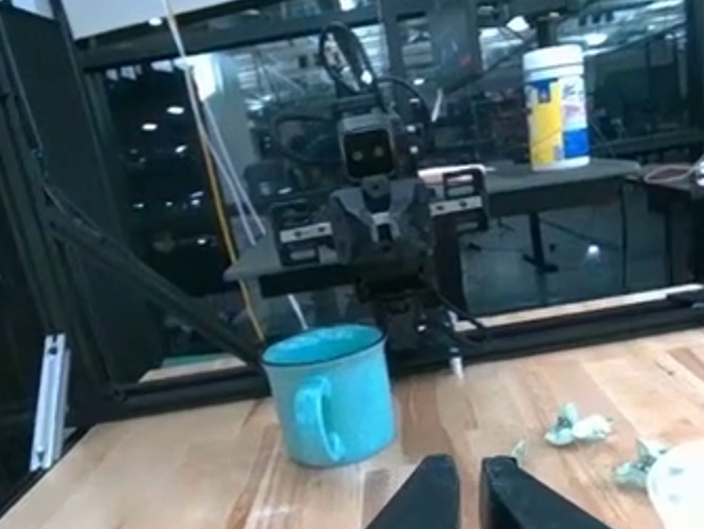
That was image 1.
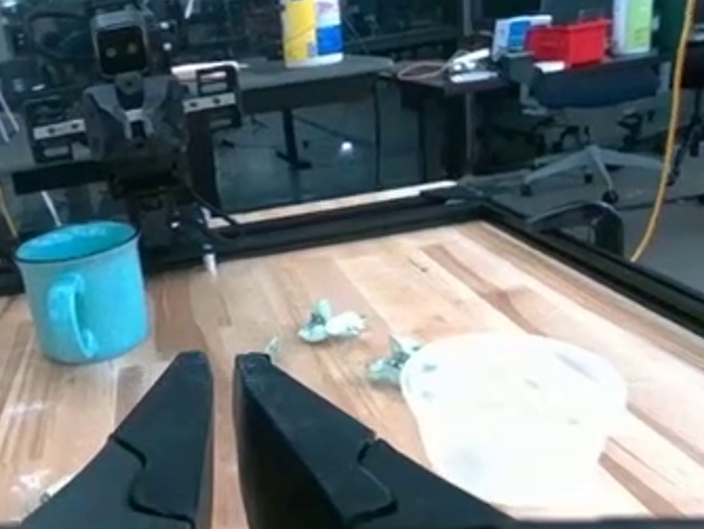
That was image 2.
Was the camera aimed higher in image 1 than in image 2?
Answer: yes
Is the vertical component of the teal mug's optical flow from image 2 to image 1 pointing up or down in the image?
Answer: down
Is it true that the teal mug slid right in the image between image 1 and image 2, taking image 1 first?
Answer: no
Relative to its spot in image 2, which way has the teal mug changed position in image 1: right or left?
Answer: right
